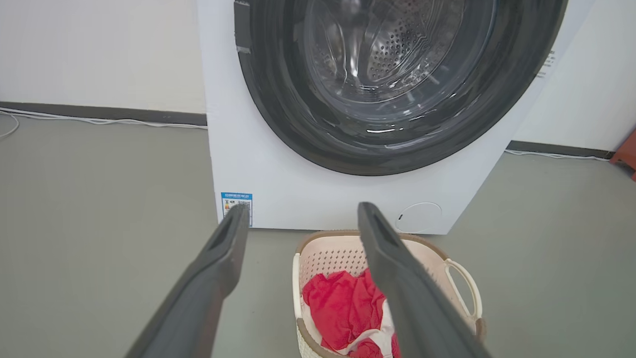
Given 42in, is the point at [389, 31] nearer the camera than that? Return a boolean.
Answer: true
what is distance of the point at [164, 238] to the camera
(in inches) A rough figure will do. Tell me briefly.
Answer: 26in from the camera.
The point at [528, 310] is how far from the camera? (in inches) A rough figure will do. Tell me briefly.
Answer: Maybe 25in.
From where this photo was taken, how far away is the point at [30, 323]? (in inches) A rough figure will do. Tell me briefly.
Answer: About 18in.
